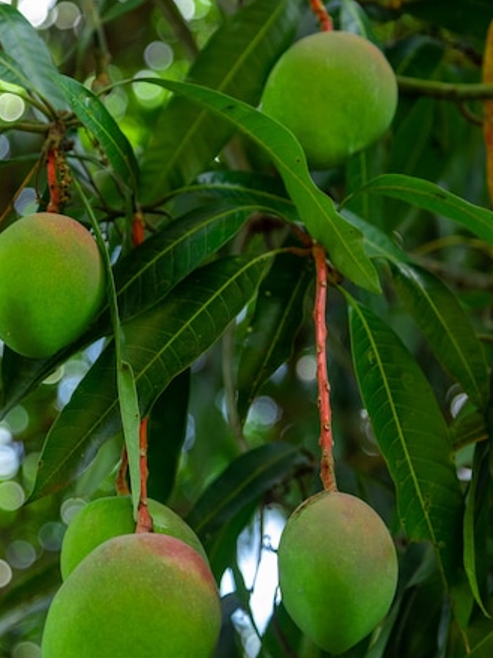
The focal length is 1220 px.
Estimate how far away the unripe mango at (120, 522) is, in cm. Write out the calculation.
Opposite edges: (59, 566), (201, 544)
Real size ~ 9.9 cm
Apparent size = sqrt((201 - 59)**2 + (566 - 544)**2) = 144 px
Distance = focal length * real size / apparent size = 1220 * 9.9 / 144 = 83.9 cm
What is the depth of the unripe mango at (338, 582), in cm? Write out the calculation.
Opposite edges: (337, 490), (337, 654)
Real size ~ 10.8 cm
Apparent size = 654 - 490 = 164 px
Distance = focal length * real size / apparent size = 1220 * 10.8 / 164 = 80.3 cm
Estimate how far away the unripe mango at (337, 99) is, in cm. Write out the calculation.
Opposite edges: (287, 129), (378, 48)
Real size ~ 11.1 cm
Apparent size = sqrt((378 - 287)**2 + (129 - 48)**2) = 122 px
Distance = focal length * real size / apparent size = 1220 * 11.1 / 122 = 111.0 cm
